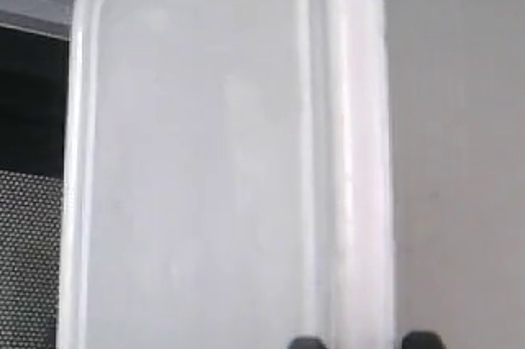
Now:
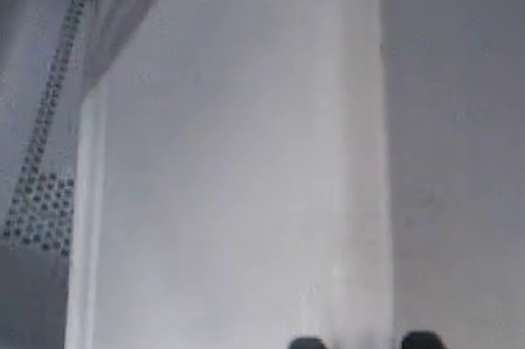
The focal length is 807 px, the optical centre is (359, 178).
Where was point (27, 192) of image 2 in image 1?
out of view
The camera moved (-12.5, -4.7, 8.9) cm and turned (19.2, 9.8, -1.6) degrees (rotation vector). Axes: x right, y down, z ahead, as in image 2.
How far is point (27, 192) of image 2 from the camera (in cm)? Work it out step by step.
In image 1: out of view, so can't triangulate
Depth ≈ 29.1 cm
